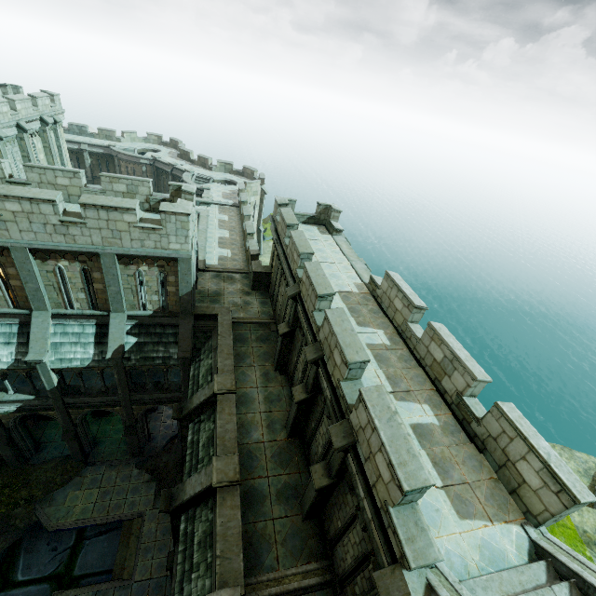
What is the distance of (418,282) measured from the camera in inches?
2995

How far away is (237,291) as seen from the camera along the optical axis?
19.4 metres

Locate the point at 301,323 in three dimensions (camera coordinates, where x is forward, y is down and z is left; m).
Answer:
(11.84, 1.02, -0.13)

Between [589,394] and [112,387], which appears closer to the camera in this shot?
[112,387]

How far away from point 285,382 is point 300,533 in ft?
19.5

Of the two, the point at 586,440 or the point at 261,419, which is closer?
the point at 261,419

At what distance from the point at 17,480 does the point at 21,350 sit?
9.40m

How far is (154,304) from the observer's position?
50.3ft

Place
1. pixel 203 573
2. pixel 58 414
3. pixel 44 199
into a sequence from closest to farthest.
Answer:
pixel 203 573 → pixel 44 199 → pixel 58 414

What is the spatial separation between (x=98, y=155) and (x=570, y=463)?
185 feet

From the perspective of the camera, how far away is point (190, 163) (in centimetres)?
4238

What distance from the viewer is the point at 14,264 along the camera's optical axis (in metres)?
12.7

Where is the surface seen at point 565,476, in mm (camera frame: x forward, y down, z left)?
(6113, 3658, -5492)

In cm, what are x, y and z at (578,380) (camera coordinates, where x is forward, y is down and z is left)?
(5638, 1559, -5312)

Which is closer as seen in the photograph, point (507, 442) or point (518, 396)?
point (507, 442)

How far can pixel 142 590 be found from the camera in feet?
49.2

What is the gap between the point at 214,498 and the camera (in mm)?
10062

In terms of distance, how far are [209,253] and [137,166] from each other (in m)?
27.6

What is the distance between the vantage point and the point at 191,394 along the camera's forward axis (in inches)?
568

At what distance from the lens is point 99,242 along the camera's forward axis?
12.7 meters

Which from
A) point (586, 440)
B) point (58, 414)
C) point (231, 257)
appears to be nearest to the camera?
point (58, 414)

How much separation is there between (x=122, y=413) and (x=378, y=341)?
16.0 metres

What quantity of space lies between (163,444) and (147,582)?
7.16 m
